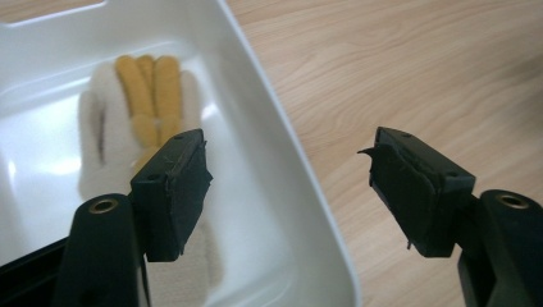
The z-distance from the camera to pixel (496, 14) is 374 millimeters.
From the lens, the glove at (137, 120) is about 232 millimeters away.
From the lens, the white tub at (275, 128) is about 264 millimeters away.
